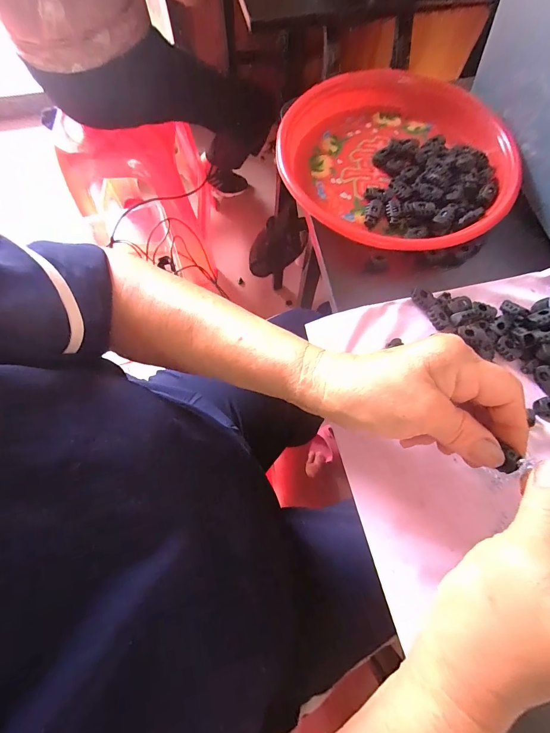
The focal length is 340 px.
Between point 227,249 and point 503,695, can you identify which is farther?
point 227,249

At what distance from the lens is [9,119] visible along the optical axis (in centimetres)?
138.0

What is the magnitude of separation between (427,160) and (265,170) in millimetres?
1266

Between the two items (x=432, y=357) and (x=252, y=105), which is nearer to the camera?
(x=432, y=357)

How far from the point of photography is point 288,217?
858 mm

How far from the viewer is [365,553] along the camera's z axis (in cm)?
40.2

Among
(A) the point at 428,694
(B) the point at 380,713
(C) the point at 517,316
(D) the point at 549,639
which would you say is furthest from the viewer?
(C) the point at 517,316

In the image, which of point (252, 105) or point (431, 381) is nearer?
point (431, 381)

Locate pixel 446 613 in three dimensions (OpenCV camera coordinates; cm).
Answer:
(8.3, 11.9, 16.2)

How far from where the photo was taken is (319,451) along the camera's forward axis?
3.142 ft

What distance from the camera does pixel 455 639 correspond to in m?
0.155

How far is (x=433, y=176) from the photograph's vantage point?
0.337 m

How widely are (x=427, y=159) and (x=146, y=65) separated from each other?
739 mm

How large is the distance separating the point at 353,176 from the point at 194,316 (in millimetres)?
245

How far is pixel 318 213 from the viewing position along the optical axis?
1.057ft

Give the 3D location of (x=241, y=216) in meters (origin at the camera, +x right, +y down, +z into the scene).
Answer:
(-0.135, -0.614, 1.377)

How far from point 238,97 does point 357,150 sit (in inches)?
28.09

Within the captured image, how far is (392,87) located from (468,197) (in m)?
0.167

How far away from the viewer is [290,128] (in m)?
0.362

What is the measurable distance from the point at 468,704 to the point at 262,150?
1590 millimetres

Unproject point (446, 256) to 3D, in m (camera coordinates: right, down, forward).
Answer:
(0.167, -0.107, 0.326)

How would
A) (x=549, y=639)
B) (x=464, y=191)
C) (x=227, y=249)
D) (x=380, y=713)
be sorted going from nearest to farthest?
(x=549, y=639), (x=380, y=713), (x=464, y=191), (x=227, y=249)

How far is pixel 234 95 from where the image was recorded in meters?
0.867
